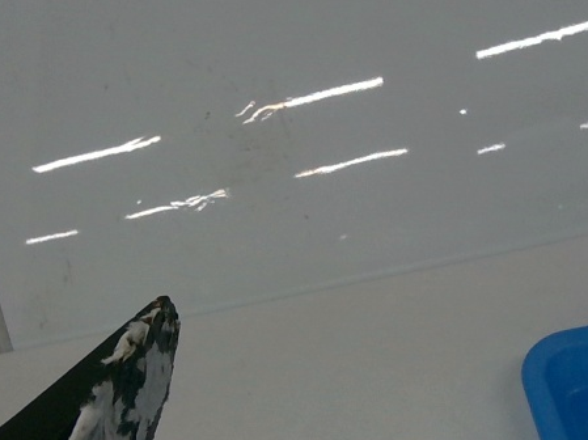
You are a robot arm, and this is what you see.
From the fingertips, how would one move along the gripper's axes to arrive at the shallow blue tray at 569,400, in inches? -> Right by 4.9 inches, down by 7.9 inches and forward by 5.3 inches
